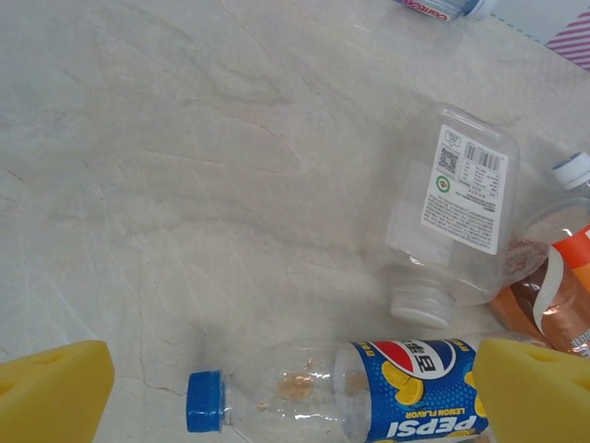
The Pepsi bottle near x=406, y=392 lies roughly 133 mm from the fingertips.
